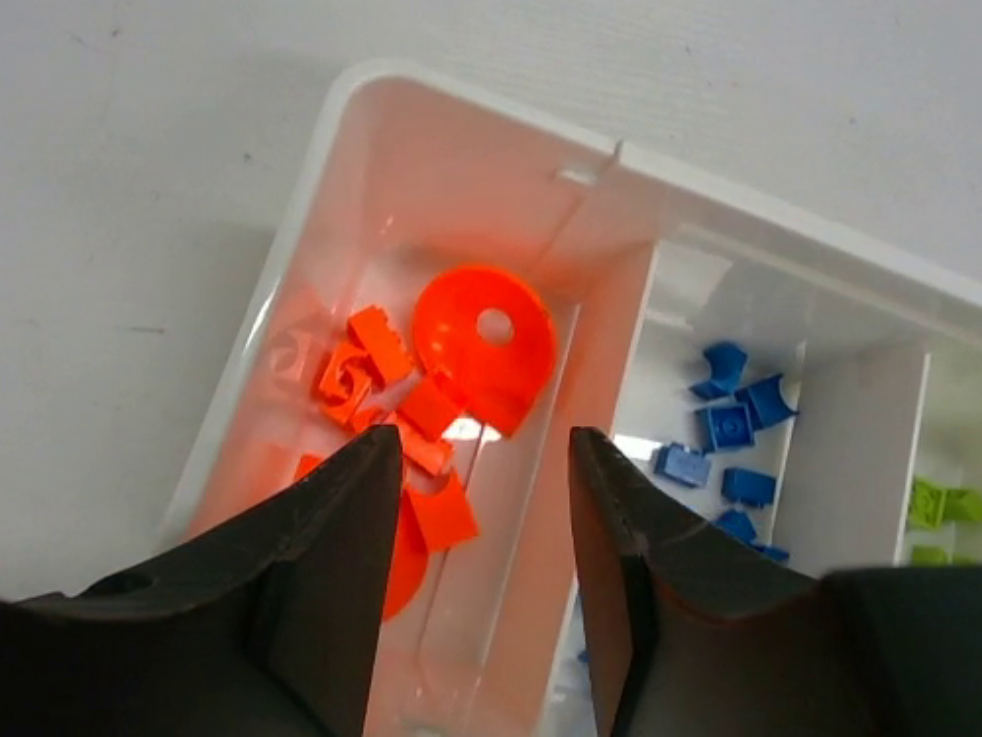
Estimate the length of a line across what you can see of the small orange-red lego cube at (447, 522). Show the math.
True size ≈ 1.6 cm
Edges: (435, 492), (455, 543)
Size in the image = √((455 − 435)² + (543 − 492)²) = 55 px
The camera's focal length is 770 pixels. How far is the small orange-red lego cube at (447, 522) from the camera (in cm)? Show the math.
Distance = focal length × true size ÷ size in the image = 770 × 1.6 ÷ 55 = 22.4 cm
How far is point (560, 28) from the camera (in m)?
0.29
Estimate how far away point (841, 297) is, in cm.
20.9
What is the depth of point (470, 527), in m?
0.23
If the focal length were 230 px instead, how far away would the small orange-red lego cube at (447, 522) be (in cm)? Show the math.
Distance = focal length × true size ÷ size in the image = 230 × 1.6 ÷ 55 = 6.7 cm
